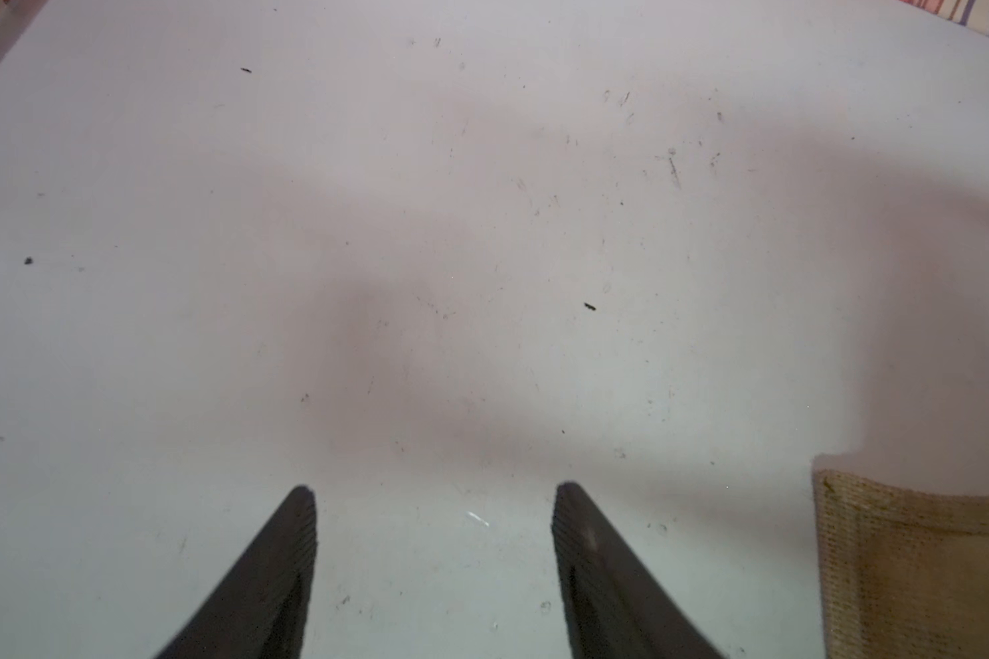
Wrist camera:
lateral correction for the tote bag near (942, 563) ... Right.
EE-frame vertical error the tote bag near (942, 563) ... Down: 94 mm.
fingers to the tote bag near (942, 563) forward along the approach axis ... 47 mm.
